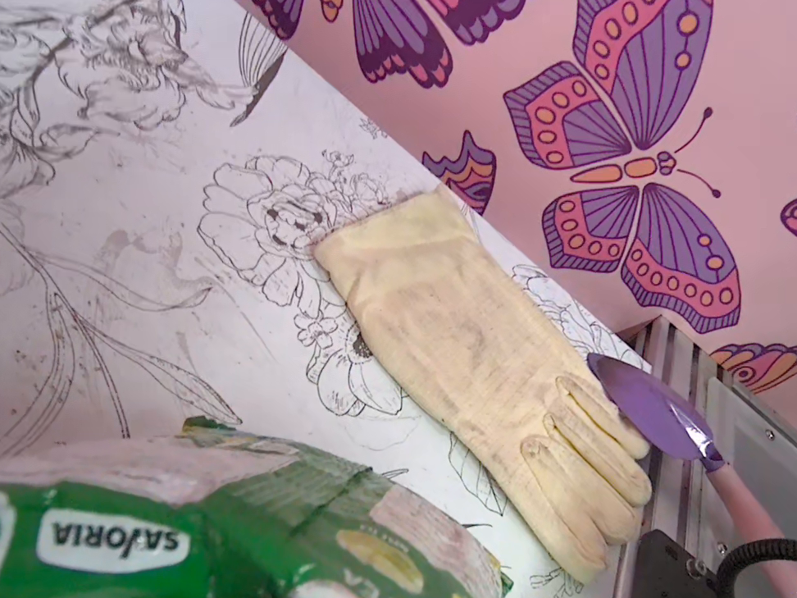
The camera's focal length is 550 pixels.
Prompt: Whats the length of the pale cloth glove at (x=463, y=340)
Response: 243 mm

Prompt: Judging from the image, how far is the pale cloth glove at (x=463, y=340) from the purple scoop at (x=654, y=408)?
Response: 151 mm

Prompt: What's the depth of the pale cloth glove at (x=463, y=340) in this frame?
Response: 350 mm

